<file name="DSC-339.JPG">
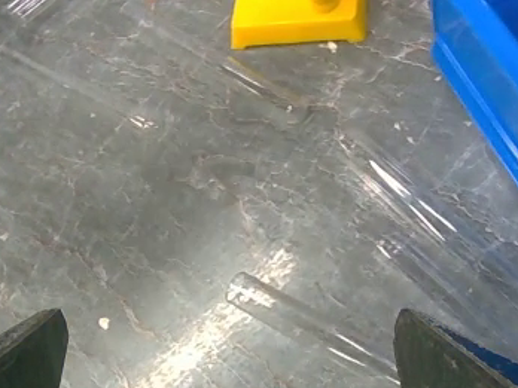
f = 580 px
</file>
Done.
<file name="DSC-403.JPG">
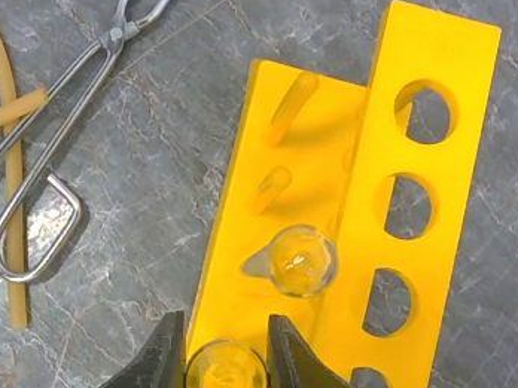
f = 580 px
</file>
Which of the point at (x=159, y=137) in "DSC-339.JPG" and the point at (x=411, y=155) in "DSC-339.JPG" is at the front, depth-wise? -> The point at (x=411, y=155) in "DSC-339.JPG" is the nearer one.
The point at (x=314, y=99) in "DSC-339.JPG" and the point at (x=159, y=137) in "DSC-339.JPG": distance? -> Somewhere around 10cm.
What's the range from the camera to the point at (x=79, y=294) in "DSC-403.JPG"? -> It's 26cm away.
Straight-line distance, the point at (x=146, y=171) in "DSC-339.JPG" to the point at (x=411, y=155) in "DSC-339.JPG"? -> 15cm or so.
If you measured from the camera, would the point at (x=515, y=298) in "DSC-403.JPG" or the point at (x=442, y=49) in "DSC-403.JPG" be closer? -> The point at (x=442, y=49) in "DSC-403.JPG" is nearer.
